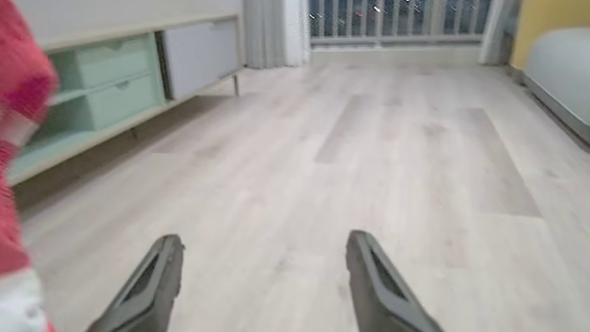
Operator: The point at (246, 0) is how far from the low cabinet seen at (120, 88) in feet? Just the number.
Robot: 7.6
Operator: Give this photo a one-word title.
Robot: Indoors
Operator: Which of the low cabinet seen at (120, 88) and the point at (332, 71) is at the greater distance from the camera?
Robot: point at (332, 71)
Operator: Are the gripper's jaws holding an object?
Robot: No, there is nothing between the jaws.
Operator: What is the distance between the point at (100, 236) and the point at (223, 48), measured point to point in feet? Just the number.
Robot: 5.3
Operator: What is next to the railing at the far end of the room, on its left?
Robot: A grey curtain
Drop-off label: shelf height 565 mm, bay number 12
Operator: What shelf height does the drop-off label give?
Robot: The label gives a shelf height of 565 mm.
